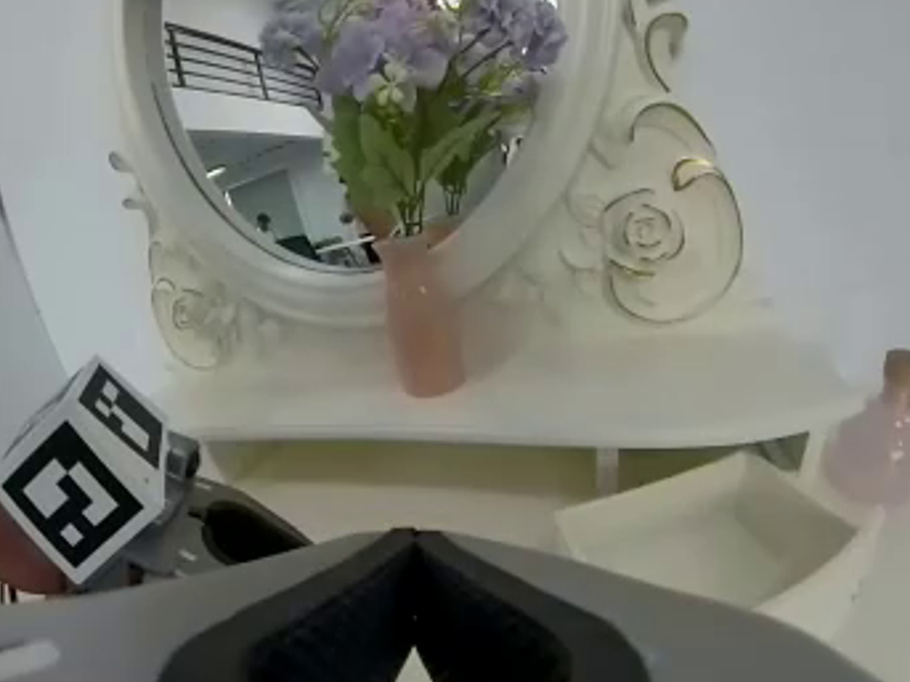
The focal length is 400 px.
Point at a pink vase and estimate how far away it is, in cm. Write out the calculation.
Location: (420, 306)
Endpoints: (389, 321), (454, 311)
Size in the image = √((454 - 389)² + (321 - 311)²) = 66 px
Physical size ≈ 5.3 cm
Distance = focal length × physical size / size in the image = 400 × 5.3 / 66 = 32.1 cm
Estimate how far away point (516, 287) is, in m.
0.338
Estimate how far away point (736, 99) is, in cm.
22.5
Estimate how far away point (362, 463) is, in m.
0.413
